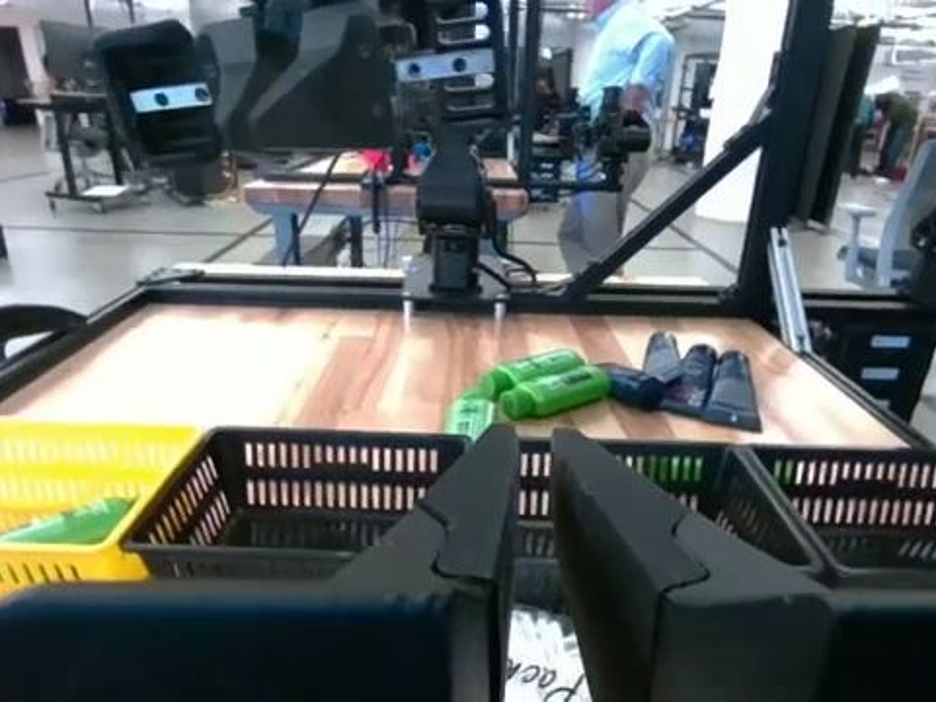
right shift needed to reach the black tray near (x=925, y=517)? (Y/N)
Y
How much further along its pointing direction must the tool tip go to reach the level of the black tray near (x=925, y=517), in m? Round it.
0.27
